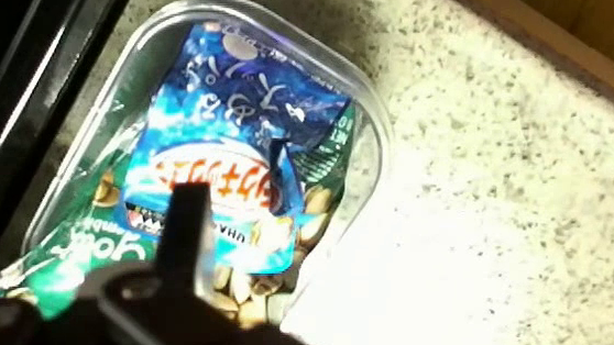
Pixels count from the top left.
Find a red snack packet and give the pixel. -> I can't spot any red snack packet.
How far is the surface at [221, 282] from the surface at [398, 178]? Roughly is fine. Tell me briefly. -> Between the surface at [221, 282] and the surface at [398, 178], the distance is 5 inches.
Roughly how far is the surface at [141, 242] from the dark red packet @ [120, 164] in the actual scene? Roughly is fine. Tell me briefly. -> I don't see the dark red packet anywhere in the frame.
